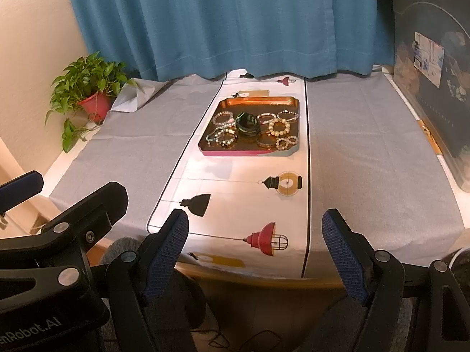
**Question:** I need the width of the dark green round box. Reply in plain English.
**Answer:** I'd say 6.2 centimetres.

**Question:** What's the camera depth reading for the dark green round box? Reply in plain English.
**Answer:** I'd say 57.5 centimetres.

